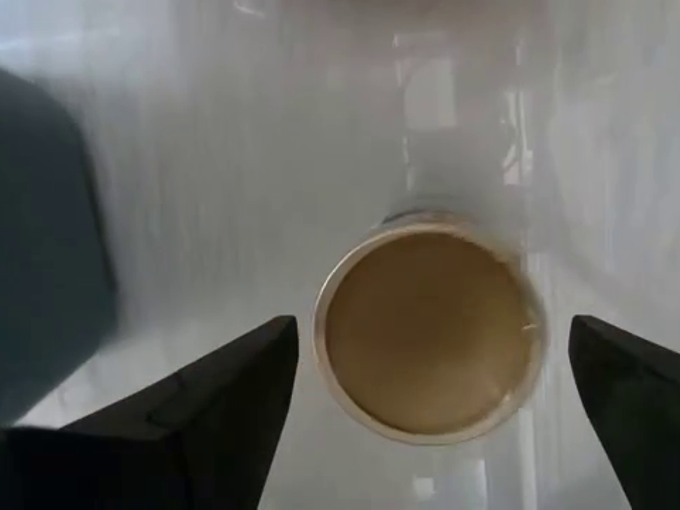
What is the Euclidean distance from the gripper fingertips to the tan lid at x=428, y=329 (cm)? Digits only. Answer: 0.4
